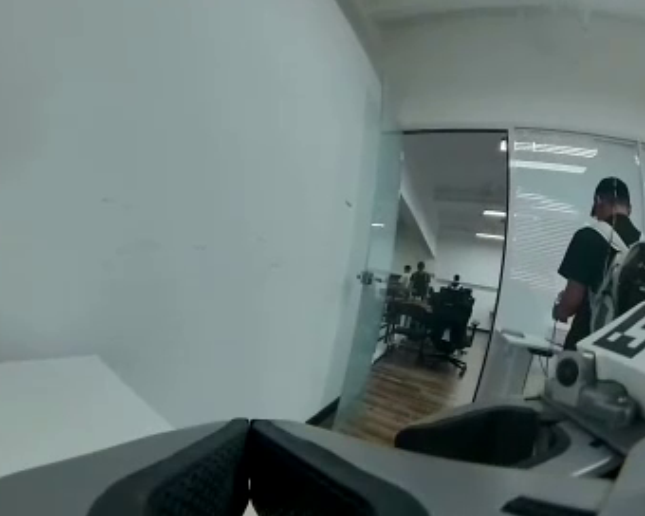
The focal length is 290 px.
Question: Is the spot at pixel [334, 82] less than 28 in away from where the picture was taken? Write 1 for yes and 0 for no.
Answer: 0

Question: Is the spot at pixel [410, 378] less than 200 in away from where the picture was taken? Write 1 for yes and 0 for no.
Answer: 1

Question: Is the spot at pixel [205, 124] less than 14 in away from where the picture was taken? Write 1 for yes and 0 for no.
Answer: 0

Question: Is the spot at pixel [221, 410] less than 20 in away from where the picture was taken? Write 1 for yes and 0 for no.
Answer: 0

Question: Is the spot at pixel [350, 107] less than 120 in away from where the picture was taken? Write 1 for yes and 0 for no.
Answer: 1

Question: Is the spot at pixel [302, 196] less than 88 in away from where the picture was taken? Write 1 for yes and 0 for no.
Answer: 1

